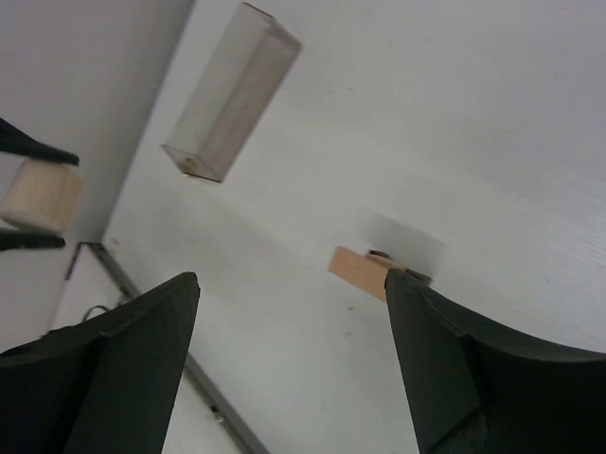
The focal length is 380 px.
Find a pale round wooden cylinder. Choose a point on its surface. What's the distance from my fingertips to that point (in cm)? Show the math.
Where the fingertips would meet: pixel (291, 278), depth: about 14.9 cm
Pale round wooden cylinder: pixel (41, 200), depth: about 18.4 cm
Forward = object depth - fingertip depth = 18.4 - 14.9 = 3.5 cm
Right of the fingertips: about -12.6 cm
Down from the fingertips: about -3.4 cm
Straight-line distance = sqrt(forward^2 + right^2 + down^2) = sqrt(3.5^2 + (-12.6)^2 + (-3.4)^2) = 13.5 cm
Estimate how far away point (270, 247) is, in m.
0.478
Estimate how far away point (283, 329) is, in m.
0.449
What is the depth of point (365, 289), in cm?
31.5
